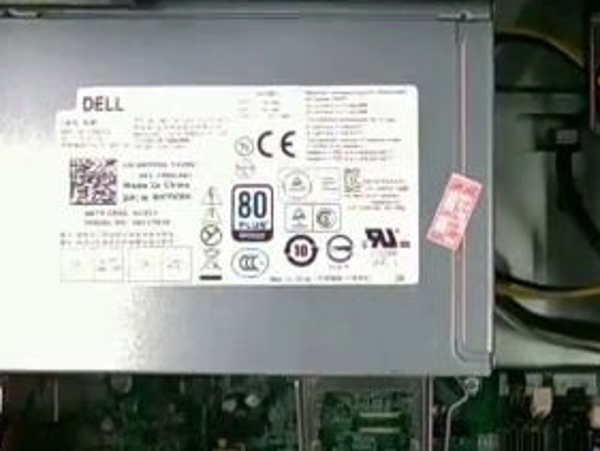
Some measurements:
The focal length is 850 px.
which one closer to camera, point (265, 345) or point (509, 60)?
Answer:
point (265, 345)
closest to cam between point (141, 272) and point (73, 417)?
Answer:
point (141, 272)
Estimate the true distance between point (73, 417) and point (152, 223). Give it in centimetres. Leave out the unit.
Answer:
15.5
